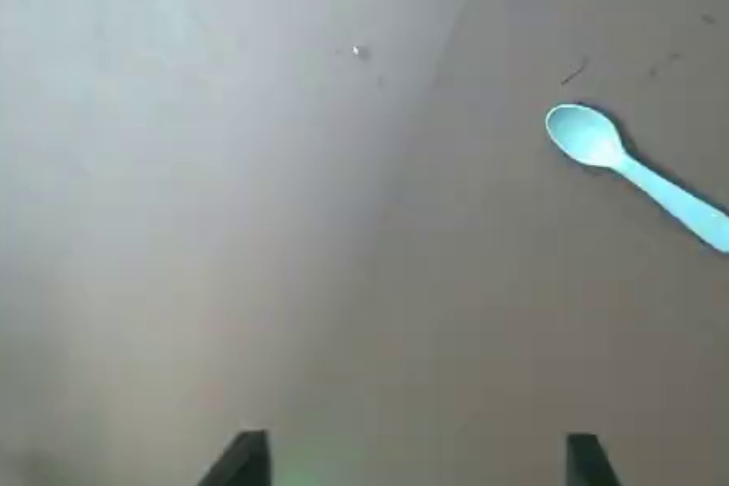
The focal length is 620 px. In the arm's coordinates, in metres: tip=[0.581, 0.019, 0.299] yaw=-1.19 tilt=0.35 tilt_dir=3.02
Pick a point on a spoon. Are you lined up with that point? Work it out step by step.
Spoon: pixel (585, 133)
Going straight down, the gripper lands at: (518, 138)
Error right in the image ≈ 0.043 m
Error up in the image ≈ 0.005 m
Image right, in the arm's axes = (cos(yaw), sin(yaw)) = (cos(-1.19), sin(-1.19)) = (0.372, -0.928)
Image up, in the arm's axes = (-sin(yaw), cos(yaw)) = (0.928, 0.372)
Move = error right × image right + error up × image up = 0.043 × (0.372, -0.928) + 0.005 × (0.928, 0.372) = (0.021, -0.038) m
Goal = tip + move = (0.581, 0.019) + (0.021, -0.038) = (0.602, -0.019) m
Distance to move = √(0.021² + (-0.038)²) = 0.043 m
Lined up (within 0.02 m)? 0.043 ≥ 0.02, so no
